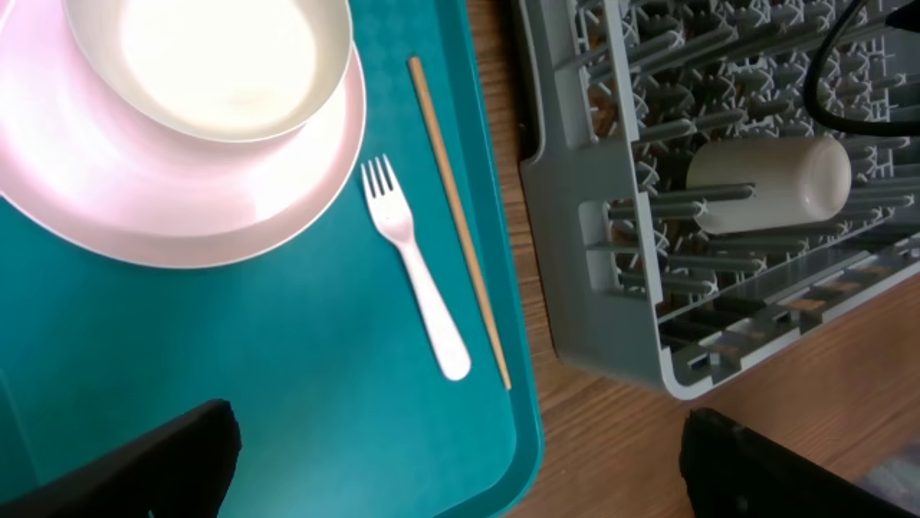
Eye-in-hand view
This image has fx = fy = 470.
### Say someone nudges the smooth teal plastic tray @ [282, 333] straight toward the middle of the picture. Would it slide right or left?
Right.

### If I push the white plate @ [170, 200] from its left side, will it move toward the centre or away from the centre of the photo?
Toward the centre.

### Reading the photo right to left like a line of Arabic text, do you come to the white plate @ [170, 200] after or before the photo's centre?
After.

